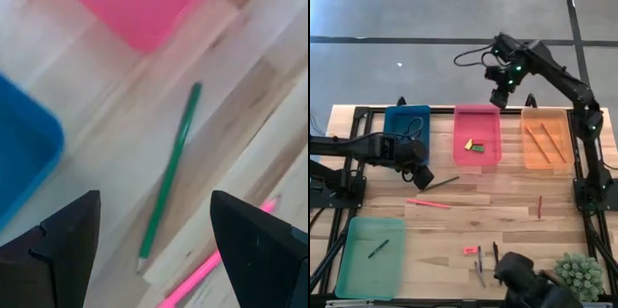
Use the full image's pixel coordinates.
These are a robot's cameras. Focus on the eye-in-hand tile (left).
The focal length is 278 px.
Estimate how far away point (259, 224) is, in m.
0.077
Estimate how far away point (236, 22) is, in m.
0.268
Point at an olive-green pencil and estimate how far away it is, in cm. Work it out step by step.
Position in the image: (169, 175)
Opposite edges: (142, 260), (199, 82)
Size in pixels = √((199 - 142)² + (260 - 82)²) = 187 px
Real size ≈ 16.5 cm
Distance from the camera = focal length × real size / size in pixels = 278 × 16.5 / 187 = 24.5 cm
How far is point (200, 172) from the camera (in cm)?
24.8
